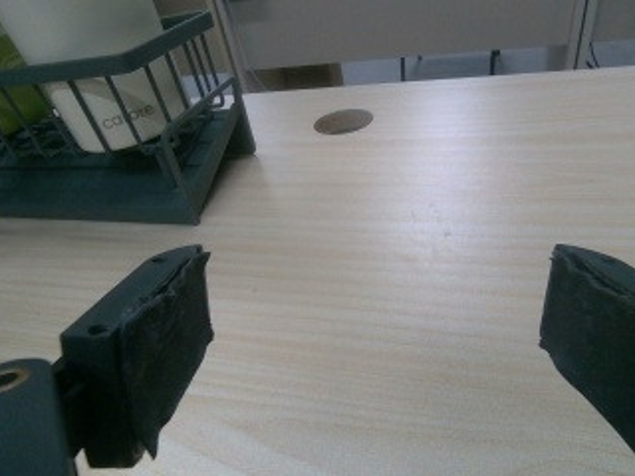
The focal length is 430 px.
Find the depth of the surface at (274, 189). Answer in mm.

295 millimetres

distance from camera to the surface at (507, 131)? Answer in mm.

302 millimetres

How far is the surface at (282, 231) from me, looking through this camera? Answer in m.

0.255 metres

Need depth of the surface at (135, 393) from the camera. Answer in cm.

6.8 centimetres

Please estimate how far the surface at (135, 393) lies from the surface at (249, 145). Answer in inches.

11.5 inches

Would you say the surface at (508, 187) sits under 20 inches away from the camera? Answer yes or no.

yes

